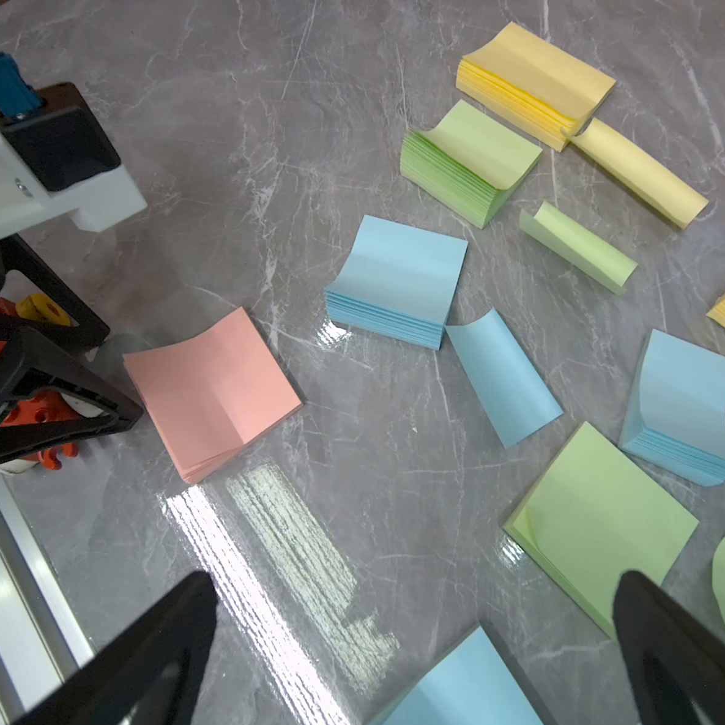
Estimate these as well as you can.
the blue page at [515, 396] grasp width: 3.8 cm
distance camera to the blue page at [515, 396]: 25.5 cm
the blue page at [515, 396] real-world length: 7.6 cm
